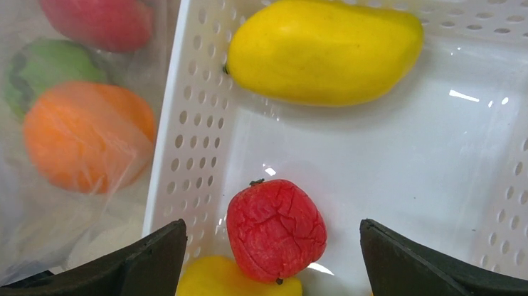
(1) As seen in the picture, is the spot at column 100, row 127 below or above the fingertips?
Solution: above
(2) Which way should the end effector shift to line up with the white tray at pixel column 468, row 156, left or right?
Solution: right
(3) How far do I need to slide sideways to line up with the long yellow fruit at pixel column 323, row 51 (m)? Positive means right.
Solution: +0.029
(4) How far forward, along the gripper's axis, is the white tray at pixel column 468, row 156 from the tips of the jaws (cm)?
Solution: 6.7
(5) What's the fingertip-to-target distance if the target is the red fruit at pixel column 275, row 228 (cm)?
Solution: 3.6
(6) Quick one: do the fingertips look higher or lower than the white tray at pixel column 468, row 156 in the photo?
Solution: lower
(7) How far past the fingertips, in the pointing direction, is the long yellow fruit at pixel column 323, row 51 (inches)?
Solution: 3.5
